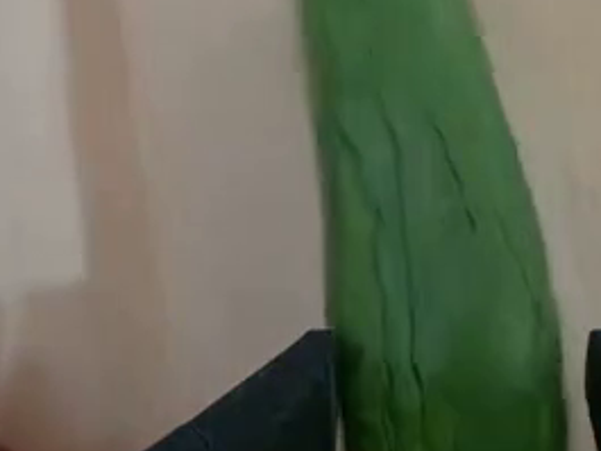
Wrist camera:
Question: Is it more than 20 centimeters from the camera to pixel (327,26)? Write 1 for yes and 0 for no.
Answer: 0

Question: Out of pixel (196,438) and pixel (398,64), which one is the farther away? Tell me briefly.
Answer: Farther: pixel (398,64)

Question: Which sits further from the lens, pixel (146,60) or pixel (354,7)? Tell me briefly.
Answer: That would be pixel (146,60).

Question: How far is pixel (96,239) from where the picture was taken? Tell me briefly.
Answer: Roughly 15.4 centimeters from the viewpoint.

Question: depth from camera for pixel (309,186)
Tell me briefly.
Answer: It's roughly 14.5 centimeters from the lens.

